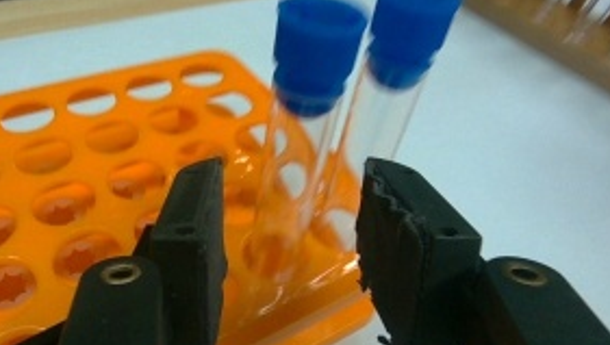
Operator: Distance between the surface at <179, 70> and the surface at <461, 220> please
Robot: Approximately 14.2 cm
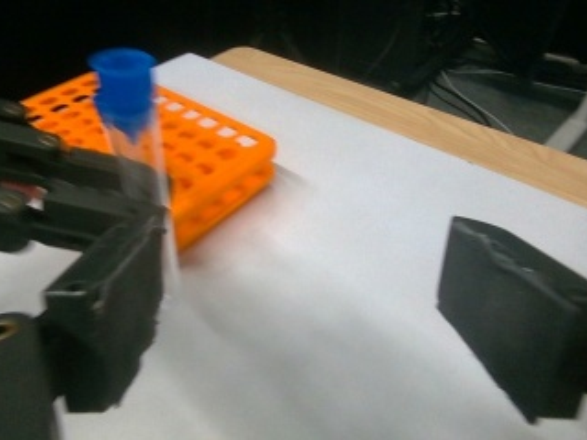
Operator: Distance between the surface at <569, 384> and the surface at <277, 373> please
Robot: Approximately 17.8 cm
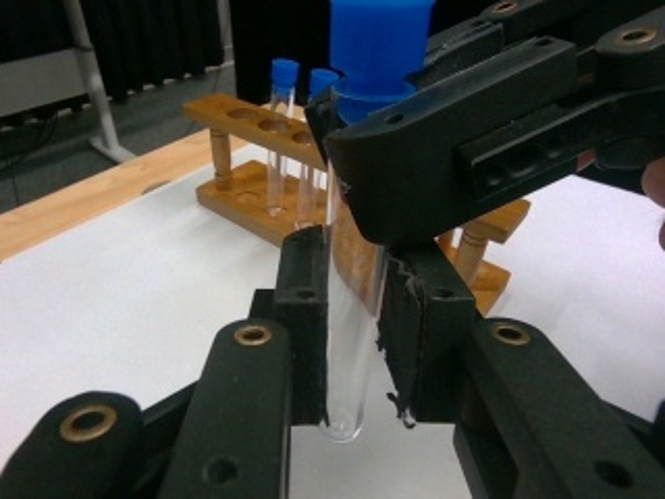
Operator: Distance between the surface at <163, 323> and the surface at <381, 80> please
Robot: Approximately 24.8 cm
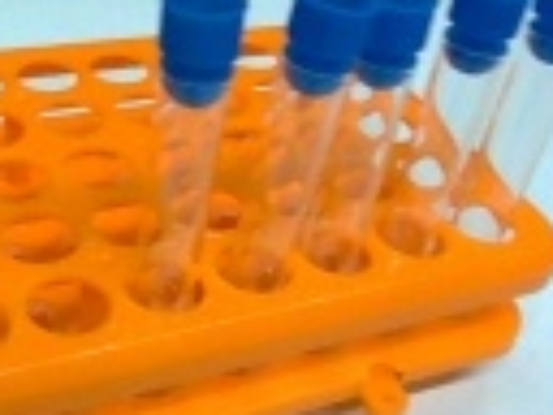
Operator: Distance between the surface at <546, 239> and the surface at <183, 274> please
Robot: Approximately 10.0 cm
